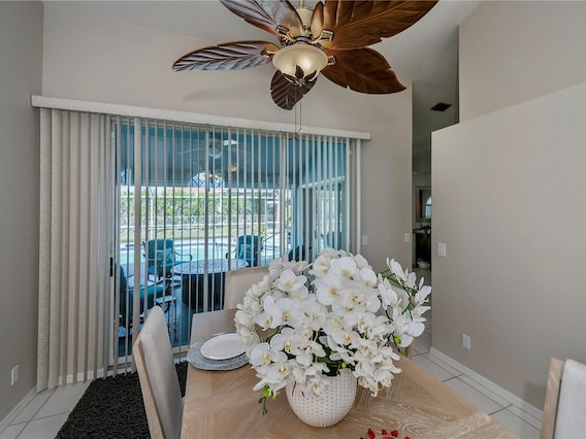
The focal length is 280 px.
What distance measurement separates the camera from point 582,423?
89 cm

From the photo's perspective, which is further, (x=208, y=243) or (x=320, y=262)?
(x=208, y=243)

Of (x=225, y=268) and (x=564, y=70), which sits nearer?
(x=564, y=70)

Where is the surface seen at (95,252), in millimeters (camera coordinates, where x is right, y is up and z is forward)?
(-1642, -280, 2398)

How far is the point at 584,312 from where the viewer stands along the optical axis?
1.63 m

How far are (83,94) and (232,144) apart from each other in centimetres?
126

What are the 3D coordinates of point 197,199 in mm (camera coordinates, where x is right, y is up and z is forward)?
(-888, 187, 2668)

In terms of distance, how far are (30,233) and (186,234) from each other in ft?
3.58

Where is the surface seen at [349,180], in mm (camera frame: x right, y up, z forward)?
(654, 446, 3257)

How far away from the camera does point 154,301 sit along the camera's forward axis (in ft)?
8.47

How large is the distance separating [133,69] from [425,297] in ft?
9.69

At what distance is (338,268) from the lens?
0.81 metres

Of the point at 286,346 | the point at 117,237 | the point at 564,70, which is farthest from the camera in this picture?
the point at 117,237

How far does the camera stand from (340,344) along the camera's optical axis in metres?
0.79

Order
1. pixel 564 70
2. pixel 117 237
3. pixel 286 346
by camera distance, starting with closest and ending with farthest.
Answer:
pixel 286 346 → pixel 564 70 → pixel 117 237

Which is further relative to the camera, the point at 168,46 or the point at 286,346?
the point at 168,46

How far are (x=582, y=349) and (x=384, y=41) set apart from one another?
2893 mm

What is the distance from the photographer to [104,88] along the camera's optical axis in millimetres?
2470

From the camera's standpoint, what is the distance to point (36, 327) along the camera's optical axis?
2.26 m

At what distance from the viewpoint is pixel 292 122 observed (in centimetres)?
301

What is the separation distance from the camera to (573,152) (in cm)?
167

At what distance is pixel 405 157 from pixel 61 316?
3.82m

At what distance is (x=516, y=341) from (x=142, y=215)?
10.2ft
